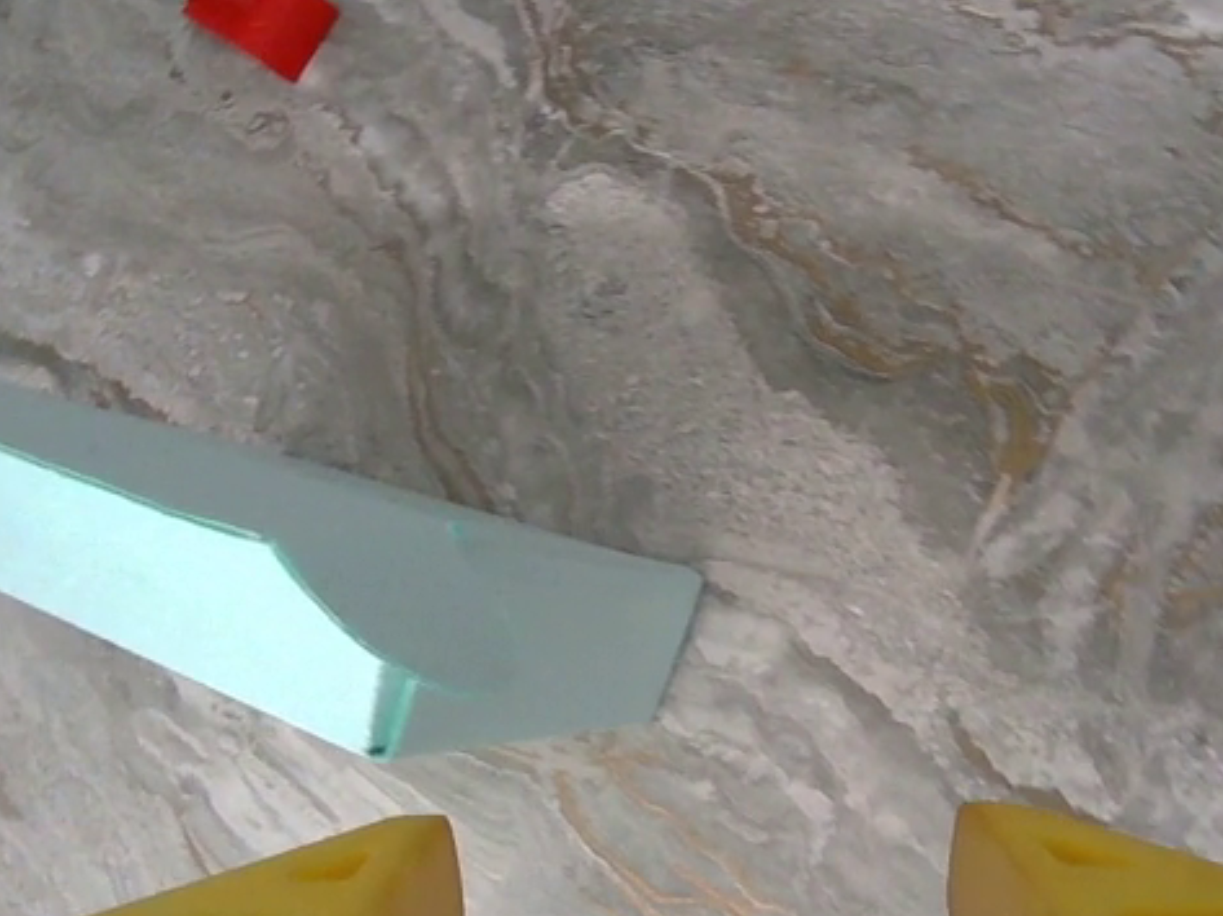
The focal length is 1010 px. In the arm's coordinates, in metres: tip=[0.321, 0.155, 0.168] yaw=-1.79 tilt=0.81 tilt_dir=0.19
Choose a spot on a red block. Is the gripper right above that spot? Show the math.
Red block: at (244, 1)
Going straight down, the gripper lands at: (964, 804)
Offset right in the picture: about -0.223 m
Offset up in the picture: about 0.276 m
Picture right, in the arm's axes = (cos(yaw), sin(yaw)) = (cos(-1.79), sin(-1.79)) = (-0.217, -0.976)
Picture up, in the arm's axes = (-sin(yaw), cos(yaw)) = (0.976, -0.217)
Move = offset right * picture right + offset up * picture up = -0.223 * (-0.217, -0.976) + 0.276 * (0.976, -0.217) = (0.318, 0.158) m
Goal = tip + move = (0.321, 0.155) + (0.318, 0.158) = (0.639, 0.313) m
Length of the move = sqrt(0.318^2 + 0.158^2) = 0.355 m
Lined up (within 0.02 m)? 0.355 >= 0.02, so no
